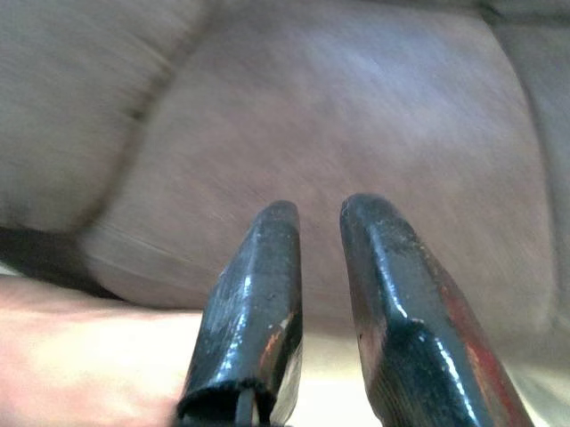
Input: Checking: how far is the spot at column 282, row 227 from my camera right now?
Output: approx. 0.075 m
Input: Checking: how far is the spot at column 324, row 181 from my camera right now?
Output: approx. 0.365 m
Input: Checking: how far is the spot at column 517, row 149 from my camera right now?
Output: approx. 0.397 m
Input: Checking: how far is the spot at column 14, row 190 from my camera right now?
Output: approx. 0.281 m
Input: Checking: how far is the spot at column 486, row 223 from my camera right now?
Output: approx. 0.368 m
